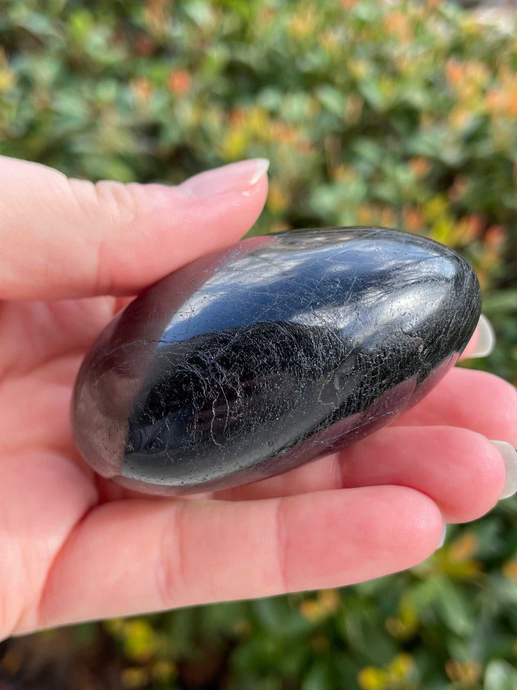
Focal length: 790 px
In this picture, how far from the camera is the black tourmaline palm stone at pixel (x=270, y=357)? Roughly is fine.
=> approx. 13 cm
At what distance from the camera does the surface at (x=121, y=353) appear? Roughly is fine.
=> approx. 13 cm
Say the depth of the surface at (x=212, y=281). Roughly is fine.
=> approx. 13 cm
